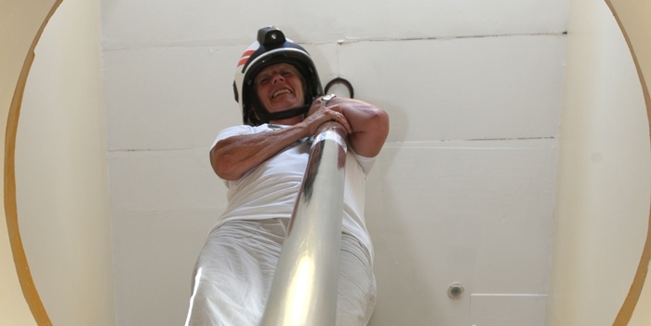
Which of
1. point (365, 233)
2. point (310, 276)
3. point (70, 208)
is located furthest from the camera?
point (70, 208)

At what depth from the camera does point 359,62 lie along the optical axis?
12.3 ft

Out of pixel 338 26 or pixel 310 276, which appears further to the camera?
pixel 338 26

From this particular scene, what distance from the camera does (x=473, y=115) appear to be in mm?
3750

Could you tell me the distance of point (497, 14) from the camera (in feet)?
12.1

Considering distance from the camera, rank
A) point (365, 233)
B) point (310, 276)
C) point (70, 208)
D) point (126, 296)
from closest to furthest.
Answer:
point (310, 276) < point (365, 233) < point (70, 208) < point (126, 296)

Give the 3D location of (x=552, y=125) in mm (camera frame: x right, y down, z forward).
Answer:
(1134, -188, 3740)

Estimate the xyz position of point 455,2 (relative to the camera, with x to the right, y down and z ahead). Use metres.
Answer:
(0.64, -0.79, 3.70)

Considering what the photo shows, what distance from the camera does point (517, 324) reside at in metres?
3.83

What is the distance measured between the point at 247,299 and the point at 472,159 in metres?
1.96

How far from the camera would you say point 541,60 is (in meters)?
3.70

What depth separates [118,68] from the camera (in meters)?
3.79

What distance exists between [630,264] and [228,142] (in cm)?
148

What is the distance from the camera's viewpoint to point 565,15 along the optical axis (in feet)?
12.0

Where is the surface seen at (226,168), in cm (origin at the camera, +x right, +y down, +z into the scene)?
(-37, 2, 278)

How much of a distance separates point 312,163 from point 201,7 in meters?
2.13

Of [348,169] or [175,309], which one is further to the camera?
[175,309]

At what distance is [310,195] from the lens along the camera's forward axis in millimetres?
1587

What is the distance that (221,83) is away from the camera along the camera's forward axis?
12.4 ft

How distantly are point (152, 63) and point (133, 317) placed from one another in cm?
131

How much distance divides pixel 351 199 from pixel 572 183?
1.33 metres

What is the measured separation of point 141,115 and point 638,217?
2.42 metres

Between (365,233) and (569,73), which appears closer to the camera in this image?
(365,233)
